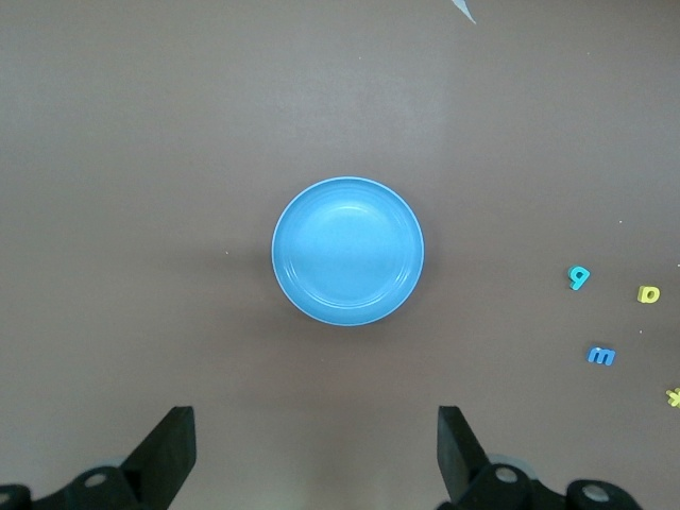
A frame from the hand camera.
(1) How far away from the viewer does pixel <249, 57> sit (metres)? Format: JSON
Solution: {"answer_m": 0.508}
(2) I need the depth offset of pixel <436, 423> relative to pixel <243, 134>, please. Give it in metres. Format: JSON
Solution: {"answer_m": 0.089}
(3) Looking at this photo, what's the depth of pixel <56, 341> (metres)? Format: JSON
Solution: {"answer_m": 0.578}
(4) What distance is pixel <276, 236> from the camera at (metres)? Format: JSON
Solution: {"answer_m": 0.531}
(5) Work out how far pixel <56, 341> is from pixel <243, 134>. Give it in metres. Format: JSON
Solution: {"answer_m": 0.396}
